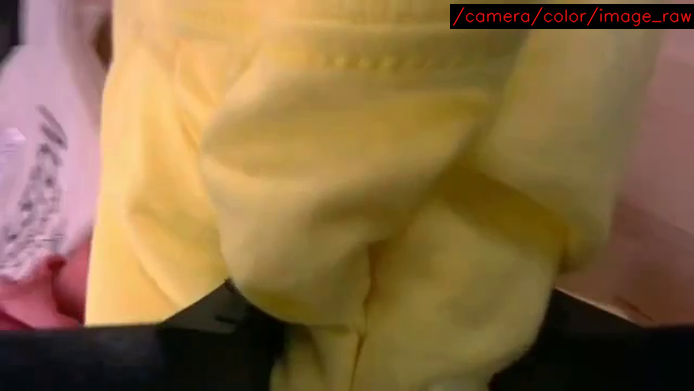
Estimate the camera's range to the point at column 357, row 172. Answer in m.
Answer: Its depth is about 0.068 meters.
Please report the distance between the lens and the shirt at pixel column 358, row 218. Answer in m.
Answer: Its depth is about 0.069 meters.
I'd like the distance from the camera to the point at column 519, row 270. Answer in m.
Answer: The camera is 0.070 meters from the point at column 519, row 270.
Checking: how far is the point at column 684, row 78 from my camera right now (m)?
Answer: Close to 0.080 meters.
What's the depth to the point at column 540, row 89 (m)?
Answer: Approximately 0.070 meters.
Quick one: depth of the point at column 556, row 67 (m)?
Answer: 0.069 meters, roughly.
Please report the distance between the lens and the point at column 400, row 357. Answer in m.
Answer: Roughly 0.069 meters from the viewpoint.
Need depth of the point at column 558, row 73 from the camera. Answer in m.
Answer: 0.069 meters.
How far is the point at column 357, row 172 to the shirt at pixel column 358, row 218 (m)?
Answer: 0.009 meters
